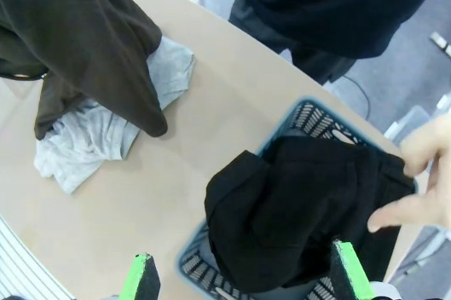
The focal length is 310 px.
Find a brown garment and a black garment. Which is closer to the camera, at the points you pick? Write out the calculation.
Brown garment: at (60, 20), depth ≈ 20.4 cm
Black garment: at (278, 207), depth ≈ 35.6 cm
Compare the depths: 20.4 < 35.6
Closer: brown garment
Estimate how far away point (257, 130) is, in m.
0.531
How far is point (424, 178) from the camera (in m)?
0.543
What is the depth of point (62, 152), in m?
0.481
